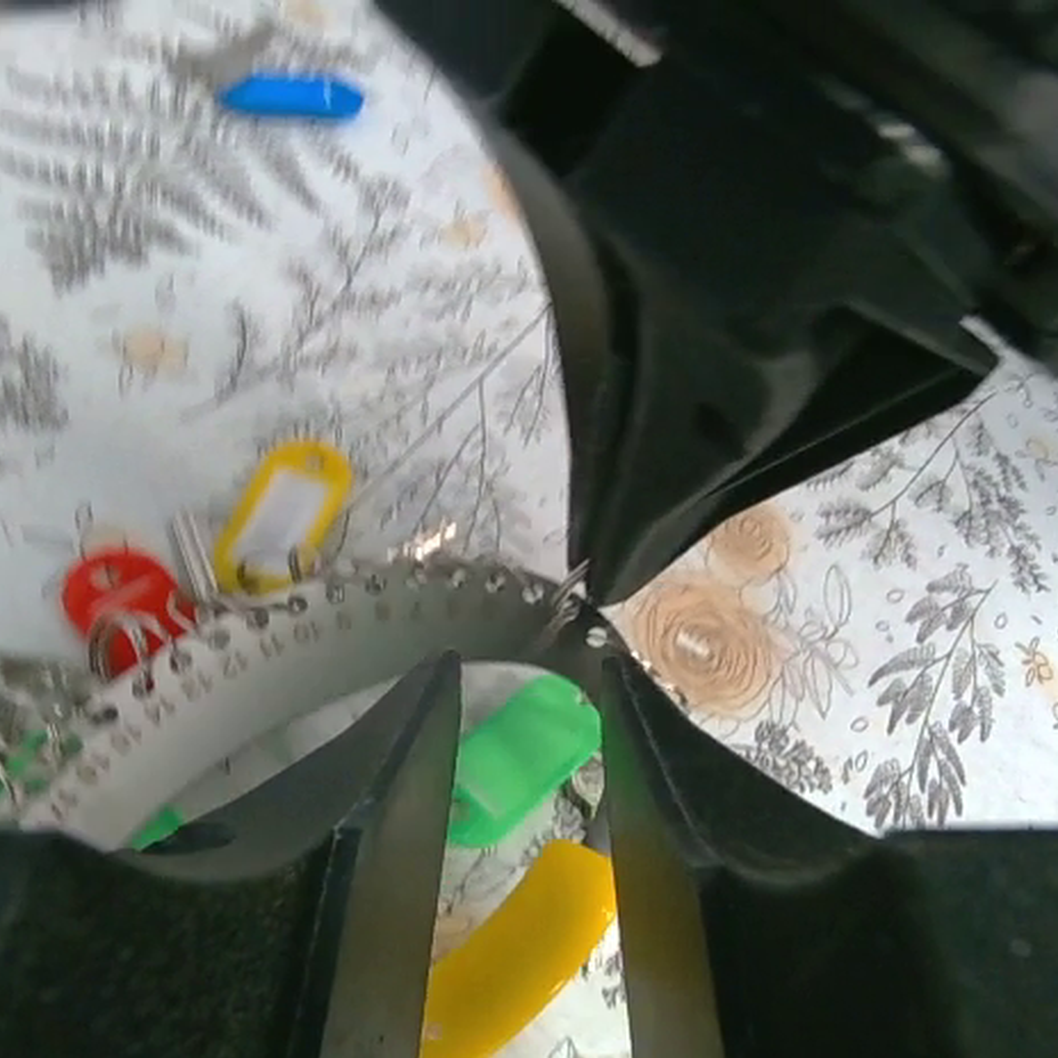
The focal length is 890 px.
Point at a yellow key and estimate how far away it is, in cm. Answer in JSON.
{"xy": [272, 541], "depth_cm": 21.0}
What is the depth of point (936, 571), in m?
0.270
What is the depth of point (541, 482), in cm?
24.3
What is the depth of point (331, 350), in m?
0.246
